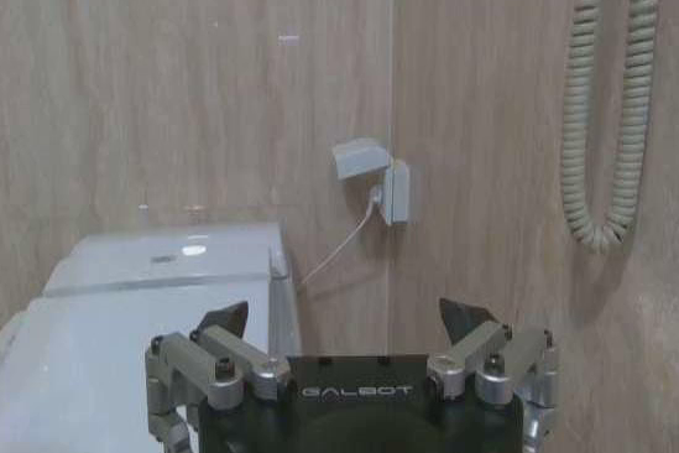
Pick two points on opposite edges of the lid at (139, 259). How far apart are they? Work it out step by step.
Real size ≈ 39.7 cm
Opposite edges: (56, 267), (283, 247)
Size in pixels = √((283 - 56)² + (267 - 247)²) = 228 px
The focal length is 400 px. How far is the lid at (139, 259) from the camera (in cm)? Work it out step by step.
Depth = focal length × real size / size in pixels = 400 × 39.7 / 228 = 69.6 cm
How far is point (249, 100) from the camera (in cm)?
92.5
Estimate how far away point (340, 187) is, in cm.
98.1
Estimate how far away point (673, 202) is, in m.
0.292
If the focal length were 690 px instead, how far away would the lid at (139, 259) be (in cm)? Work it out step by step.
Depth = focal length × real size / size in pixels = 690 × 39.7 / 228 = 120.1 cm
